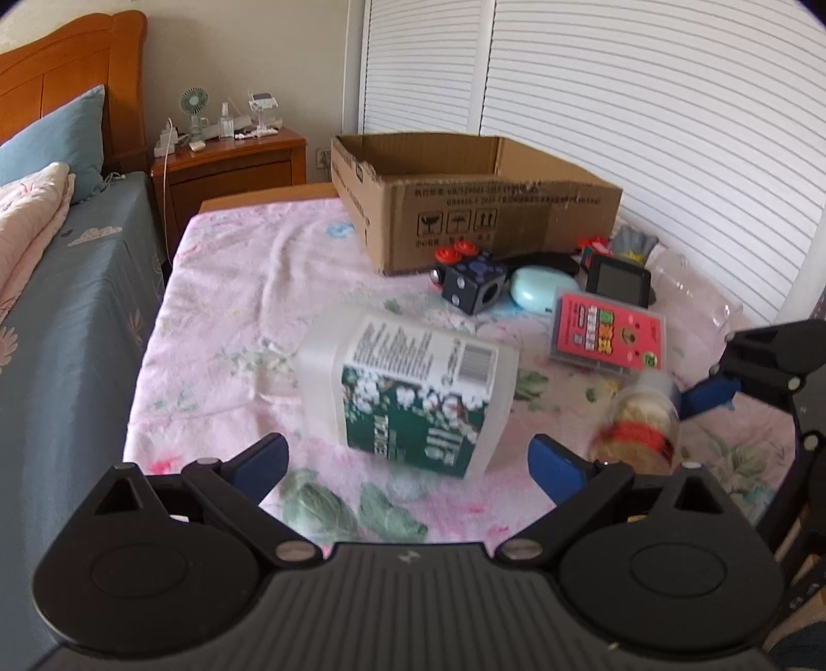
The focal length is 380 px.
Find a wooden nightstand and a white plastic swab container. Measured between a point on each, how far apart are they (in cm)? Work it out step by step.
Wooden nightstand: at (231, 166), depth: about 94.7 cm
White plastic swab container: at (388, 385), depth: about 13.9 cm
Offset in the image plane: about 73.8 cm
Depth offset = 94.7 - 13.9 = 80.8 cm
Total distance = sqrt(offset in the image plane^2 + depth offset^2) = sqrt(73.8^2 + 80.8^2) = 109.4 cm
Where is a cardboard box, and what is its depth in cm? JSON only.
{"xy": [414, 194], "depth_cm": 25.8}
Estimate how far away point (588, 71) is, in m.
0.51
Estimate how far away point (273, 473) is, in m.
0.12
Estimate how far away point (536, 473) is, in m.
0.13
